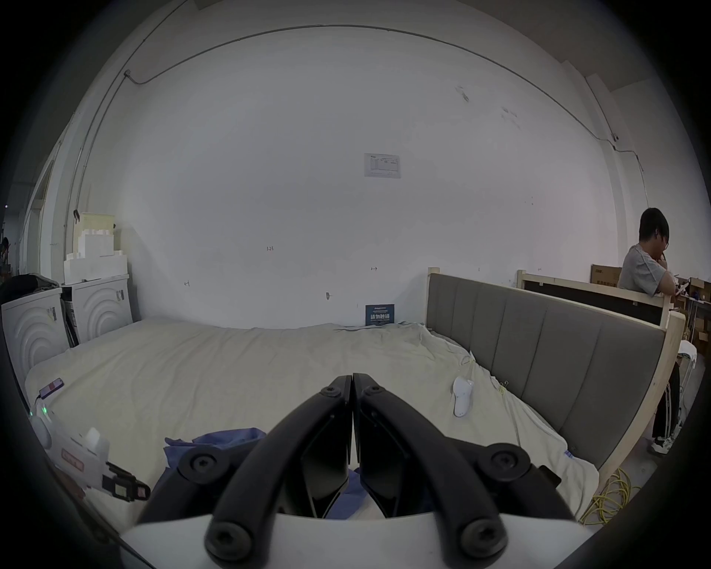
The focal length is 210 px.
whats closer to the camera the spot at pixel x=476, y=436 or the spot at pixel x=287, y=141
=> the spot at pixel x=476, y=436
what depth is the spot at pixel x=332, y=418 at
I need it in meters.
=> 0.071 meters
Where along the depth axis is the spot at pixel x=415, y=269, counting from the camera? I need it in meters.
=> 1.256 meters
